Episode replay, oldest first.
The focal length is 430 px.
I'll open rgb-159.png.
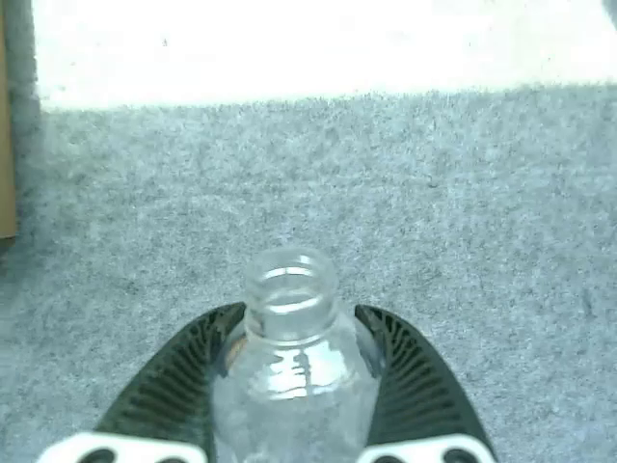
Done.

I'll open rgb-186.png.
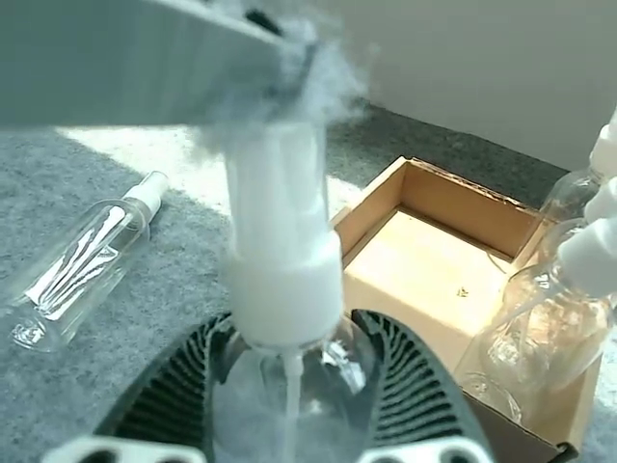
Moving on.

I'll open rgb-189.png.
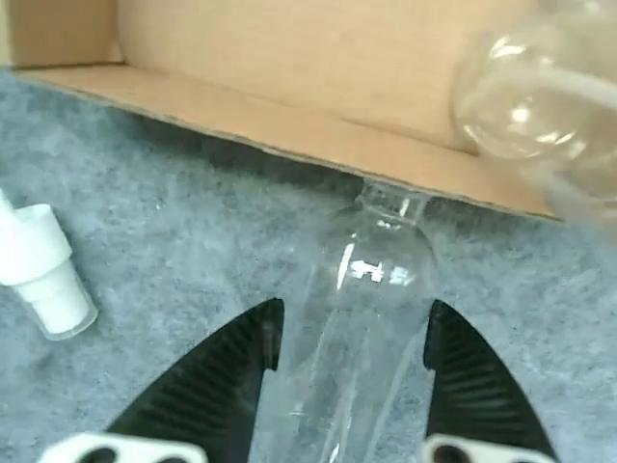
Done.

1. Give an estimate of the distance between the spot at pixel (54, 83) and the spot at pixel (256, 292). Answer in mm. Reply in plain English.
That's roughly 89 millimetres.
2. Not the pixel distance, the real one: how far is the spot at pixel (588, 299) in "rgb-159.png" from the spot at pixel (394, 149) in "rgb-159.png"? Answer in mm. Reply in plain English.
That's roughly 144 millimetres.
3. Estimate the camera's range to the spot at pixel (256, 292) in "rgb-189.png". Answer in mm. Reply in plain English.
Roughly 154 millimetres.
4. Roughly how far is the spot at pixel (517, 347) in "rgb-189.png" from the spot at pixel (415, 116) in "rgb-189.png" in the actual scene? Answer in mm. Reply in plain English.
They're about 95 millimetres apart.
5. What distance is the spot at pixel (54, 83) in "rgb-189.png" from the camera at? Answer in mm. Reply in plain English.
88 millimetres.
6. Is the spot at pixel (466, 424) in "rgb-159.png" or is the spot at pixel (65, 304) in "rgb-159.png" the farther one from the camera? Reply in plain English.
The spot at pixel (65, 304) in "rgb-159.png" lies farther out.
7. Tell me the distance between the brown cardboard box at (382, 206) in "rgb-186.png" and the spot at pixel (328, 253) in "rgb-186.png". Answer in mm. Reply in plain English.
~241 millimetres
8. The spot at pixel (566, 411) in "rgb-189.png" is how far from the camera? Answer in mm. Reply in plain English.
It's 173 millimetres away.
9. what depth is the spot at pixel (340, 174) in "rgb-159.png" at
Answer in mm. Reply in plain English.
Somewhere near 223 millimetres.
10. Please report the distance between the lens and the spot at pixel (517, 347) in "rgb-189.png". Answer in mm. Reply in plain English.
Roughly 161 millimetres from the viewpoint.
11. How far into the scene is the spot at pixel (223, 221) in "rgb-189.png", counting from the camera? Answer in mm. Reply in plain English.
Close to 143 millimetres.
